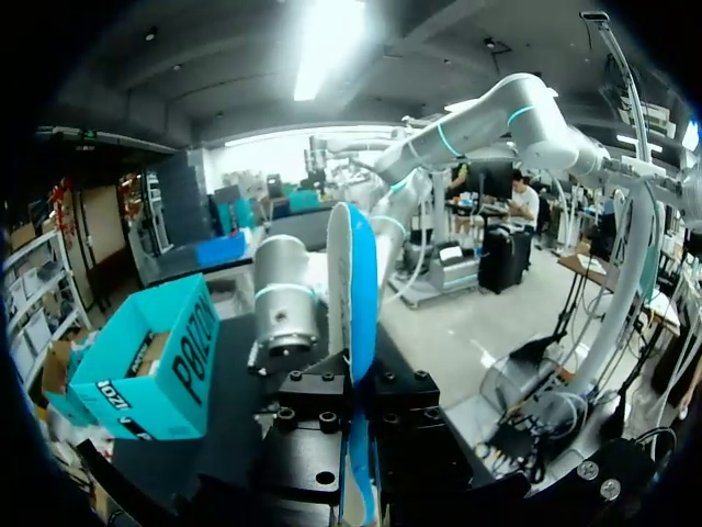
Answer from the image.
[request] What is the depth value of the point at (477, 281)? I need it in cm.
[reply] 204.0
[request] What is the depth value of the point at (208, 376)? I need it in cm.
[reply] 38.6
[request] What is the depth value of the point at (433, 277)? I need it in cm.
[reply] 191.2
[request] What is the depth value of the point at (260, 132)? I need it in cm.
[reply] 355.6
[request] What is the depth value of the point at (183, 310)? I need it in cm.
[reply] 37.1
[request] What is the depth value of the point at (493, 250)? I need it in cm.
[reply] 182.4
